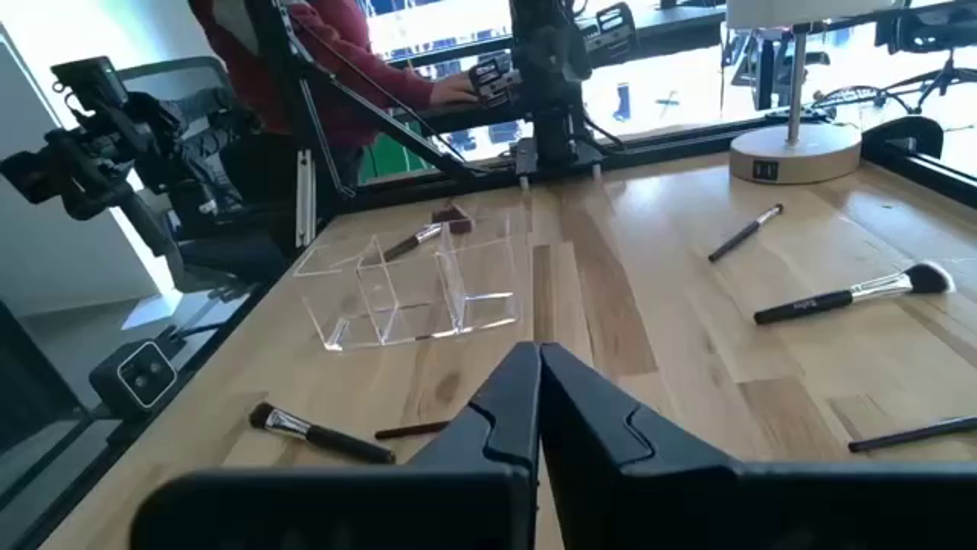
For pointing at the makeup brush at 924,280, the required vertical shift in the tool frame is down.
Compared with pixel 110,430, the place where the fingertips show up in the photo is higher.
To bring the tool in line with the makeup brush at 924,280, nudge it right.
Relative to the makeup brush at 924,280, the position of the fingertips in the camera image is lower.
